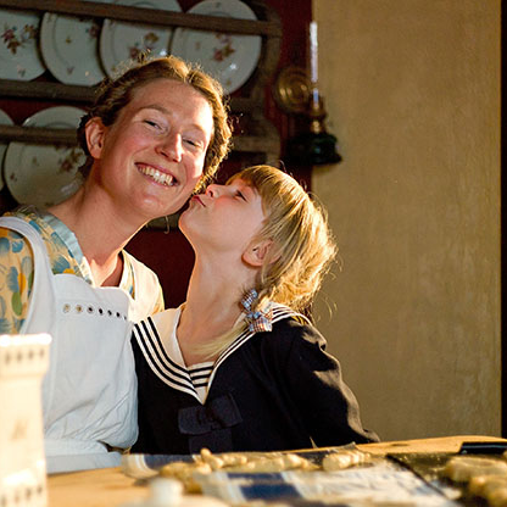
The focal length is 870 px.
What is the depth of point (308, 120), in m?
3.017
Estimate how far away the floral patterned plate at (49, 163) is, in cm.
267.6
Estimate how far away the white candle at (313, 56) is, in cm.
307.2
